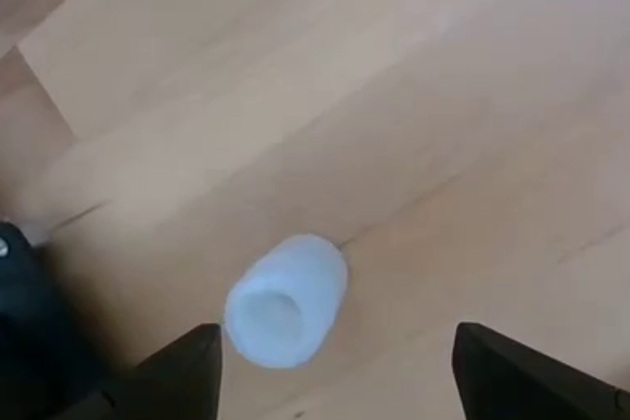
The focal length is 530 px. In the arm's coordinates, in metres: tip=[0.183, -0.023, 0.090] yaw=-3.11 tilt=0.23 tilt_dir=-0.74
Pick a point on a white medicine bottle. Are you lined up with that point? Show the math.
White medicine bottle: pixel (286, 297)
Spot straight below the gripper: (356, 257)
Gap right in the image ≈ -0.019 m
Gap up in the image ≈ -0.001 m
Image right, in the arm's axes = (cos(yaw), sin(yaw)) = (cos(-3.11), sin(-3.11)) = (-1.000, -0.032)
Image up, in the arm's axes = (-sin(yaw), cos(yaw)) = (0.032, -1.000)
Move = gap right · image right + gap up · image up = -0.019 · (-1.000, -0.032) + (-0.001) · (0.032, -1.000) = (0.019, 0.002) m
Goal = tip + move = (0.183, -0.023) + (0.019, 0.002) = (0.202, -0.021) m
Distance to move = √(0.019² + 0.002²) = 0.019 m
Lined up (within 0.02 m)? 0.019 < 0.02, so yes
